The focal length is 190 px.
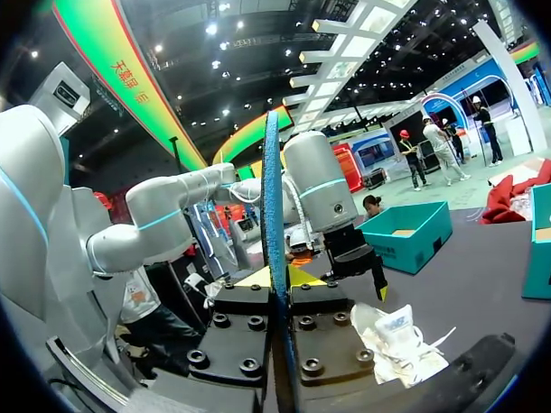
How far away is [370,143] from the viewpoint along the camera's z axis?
24.695 feet

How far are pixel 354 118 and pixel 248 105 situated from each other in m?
5.136

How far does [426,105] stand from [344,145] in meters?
4.115

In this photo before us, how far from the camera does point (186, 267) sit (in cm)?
209.4

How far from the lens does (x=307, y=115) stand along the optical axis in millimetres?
7990

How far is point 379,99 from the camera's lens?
7316 millimetres

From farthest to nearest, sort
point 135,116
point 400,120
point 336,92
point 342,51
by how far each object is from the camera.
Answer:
point 336,92, point 400,120, point 342,51, point 135,116

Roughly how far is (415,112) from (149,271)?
27.198 feet

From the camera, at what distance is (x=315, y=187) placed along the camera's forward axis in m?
0.328

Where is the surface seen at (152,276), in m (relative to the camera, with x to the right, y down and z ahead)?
(-1.402, 0.814, 1.752)

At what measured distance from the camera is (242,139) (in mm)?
7541

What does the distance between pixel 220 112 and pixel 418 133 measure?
746.3 cm

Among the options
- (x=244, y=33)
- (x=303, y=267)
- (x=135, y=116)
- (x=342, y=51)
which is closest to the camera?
(x=303, y=267)

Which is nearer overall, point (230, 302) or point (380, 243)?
point (230, 302)

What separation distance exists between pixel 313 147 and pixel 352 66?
8.219 m

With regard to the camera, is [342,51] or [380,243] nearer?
[380,243]

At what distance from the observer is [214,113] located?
6469mm

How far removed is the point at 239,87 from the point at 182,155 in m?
3.508

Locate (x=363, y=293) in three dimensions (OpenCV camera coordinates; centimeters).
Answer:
(29.1, 29.4, 54.4)

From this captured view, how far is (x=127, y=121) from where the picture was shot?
14.594 ft

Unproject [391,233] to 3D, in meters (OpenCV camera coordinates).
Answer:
(0.607, 0.147, 0.868)

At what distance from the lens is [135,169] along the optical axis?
5.820 metres

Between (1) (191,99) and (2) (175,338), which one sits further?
(1) (191,99)
